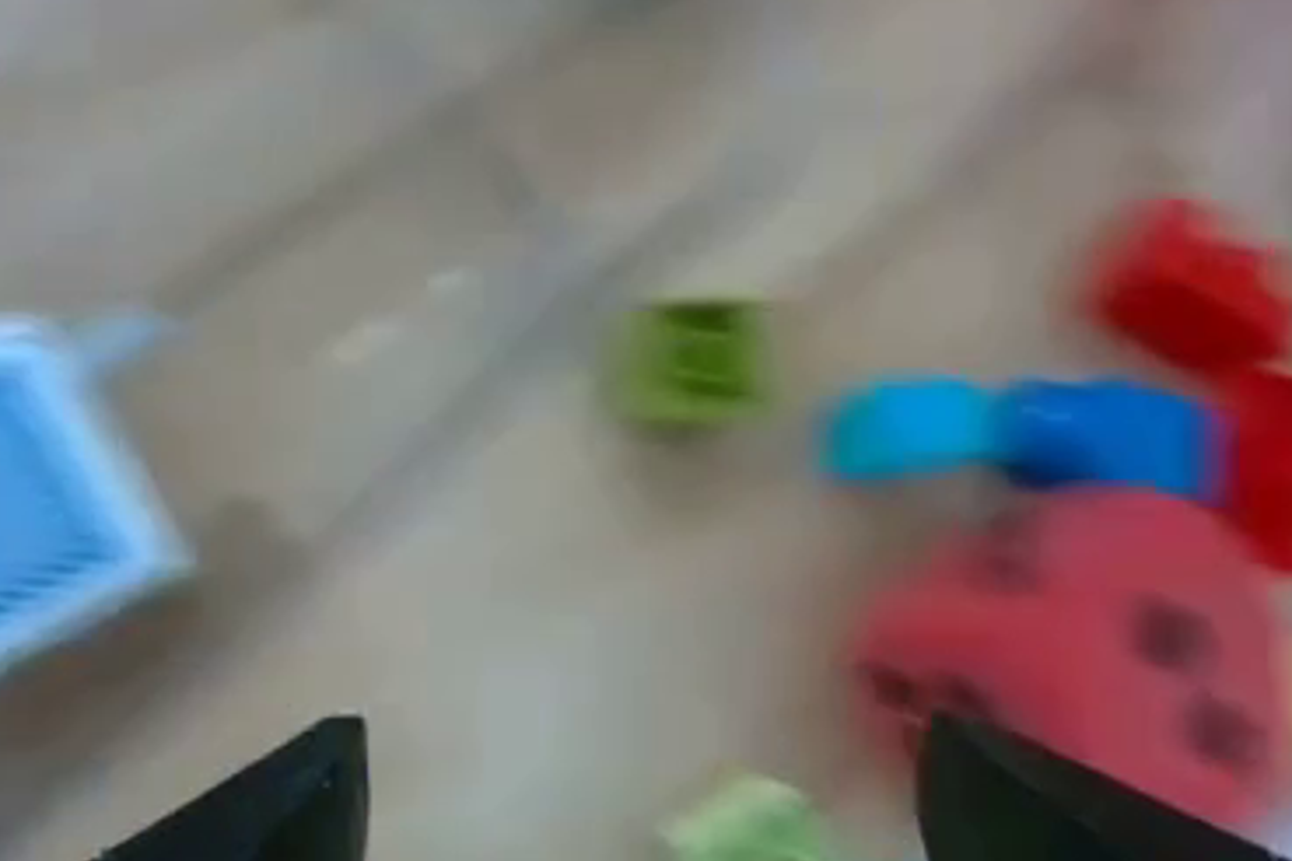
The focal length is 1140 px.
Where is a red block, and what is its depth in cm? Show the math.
Position in the image: (1188, 299)
Edge pixels: (1117, 242), (1286, 354)
Size in pixels = sqrt((1286 - 1117)^2 + (354 - 242)^2) = 203 px
Actual size ≈ 6.5 cm
Depth = focal length * actual size / size in pixels = 1140 * 6.5 / 203 = 36.5 cm
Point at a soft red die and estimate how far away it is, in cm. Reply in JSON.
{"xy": [1080, 624], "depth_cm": 26.5}
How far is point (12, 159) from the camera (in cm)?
26.9
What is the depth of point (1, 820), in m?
0.260
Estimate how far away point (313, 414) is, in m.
0.288
